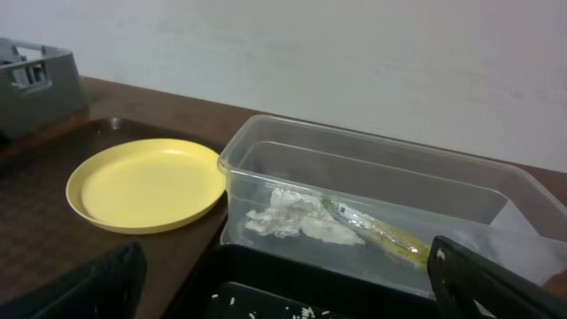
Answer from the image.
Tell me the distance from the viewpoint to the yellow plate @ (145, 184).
365 millimetres.
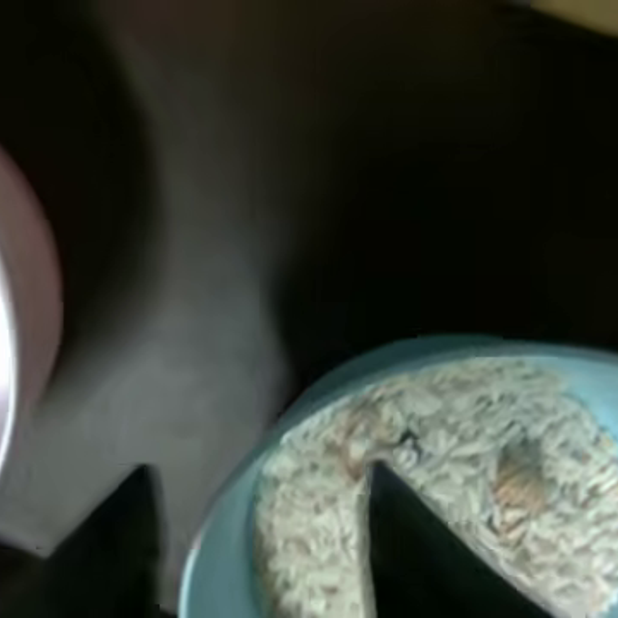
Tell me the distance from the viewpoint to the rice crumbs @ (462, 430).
133 millimetres.
